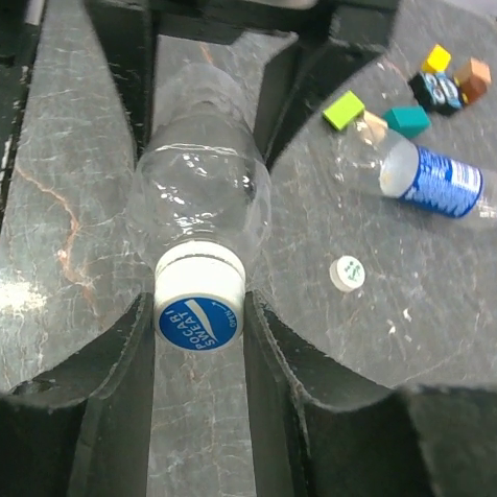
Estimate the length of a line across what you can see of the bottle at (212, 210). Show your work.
Actual span ≈ 5.5 cm
Opposite edges: (131, 190), (268, 225)
Span in pixels = √((268 - 131)² + (225 - 190)²) = 141 px
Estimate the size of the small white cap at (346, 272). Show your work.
Actual span ≈ 3.0 cm
Opposite edges: (339, 258), (355, 288)
Span in pixels = √((355 - 339)² + (288 - 258)²) = 34 px
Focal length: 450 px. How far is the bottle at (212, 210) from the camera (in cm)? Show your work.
Distance = focal length · actual span / span in pixels = 450 · 5.5 / 141 = 17.6 cm
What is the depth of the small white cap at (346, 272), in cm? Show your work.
Distance = focal length · actual span / span in pixels = 450 · 3.0 / 34 = 39.7 cm
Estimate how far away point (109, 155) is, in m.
0.37
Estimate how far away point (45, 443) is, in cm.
3.2
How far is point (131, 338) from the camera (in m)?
0.10
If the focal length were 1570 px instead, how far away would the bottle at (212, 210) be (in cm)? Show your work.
Distance = focal length · actual span / span in pixels = 1570 · 5.5 / 141 = 61.2 cm
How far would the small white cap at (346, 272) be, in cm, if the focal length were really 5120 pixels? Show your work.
Distance = focal length · actual span / span in pixels = 5120 · 3.0 / 34 = 451.8 cm
